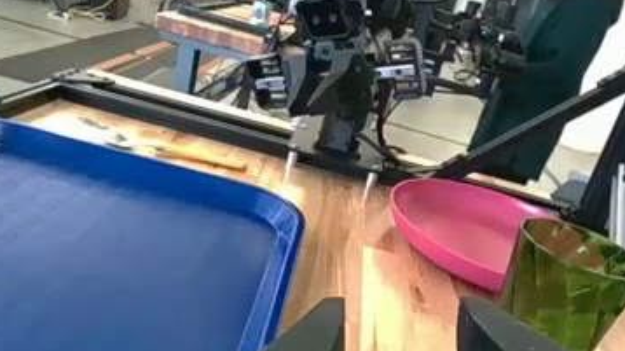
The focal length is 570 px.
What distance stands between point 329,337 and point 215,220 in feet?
1.536

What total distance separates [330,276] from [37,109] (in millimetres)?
437

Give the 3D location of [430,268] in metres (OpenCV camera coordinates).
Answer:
(0.117, 0.092, 0.549)

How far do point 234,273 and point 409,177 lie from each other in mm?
363

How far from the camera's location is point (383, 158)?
78.4cm

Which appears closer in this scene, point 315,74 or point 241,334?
point 241,334

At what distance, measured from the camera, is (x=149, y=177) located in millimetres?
578

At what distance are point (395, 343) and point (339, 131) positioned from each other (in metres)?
0.384

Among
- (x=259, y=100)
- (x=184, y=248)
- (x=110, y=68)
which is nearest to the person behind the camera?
(x=184, y=248)

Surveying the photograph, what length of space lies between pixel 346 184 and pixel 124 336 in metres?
0.413

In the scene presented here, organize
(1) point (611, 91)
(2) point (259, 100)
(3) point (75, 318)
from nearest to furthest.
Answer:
(3) point (75, 318)
(2) point (259, 100)
(1) point (611, 91)

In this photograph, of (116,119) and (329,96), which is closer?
(329,96)

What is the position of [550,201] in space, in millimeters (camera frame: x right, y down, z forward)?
(346, 38, 797)

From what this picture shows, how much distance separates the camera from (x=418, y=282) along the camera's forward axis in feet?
1.691

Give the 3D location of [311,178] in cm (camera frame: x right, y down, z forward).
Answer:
(0.0, 0.5, 71.1)

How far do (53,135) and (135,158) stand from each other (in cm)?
8.0

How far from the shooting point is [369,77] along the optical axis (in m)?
0.561

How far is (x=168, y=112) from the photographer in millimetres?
764

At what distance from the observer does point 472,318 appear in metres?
0.093

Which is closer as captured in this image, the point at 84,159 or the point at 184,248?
the point at 184,248

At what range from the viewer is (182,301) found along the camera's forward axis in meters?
0.405

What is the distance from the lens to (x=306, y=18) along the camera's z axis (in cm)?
57.3

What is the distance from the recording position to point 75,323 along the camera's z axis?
358 mm
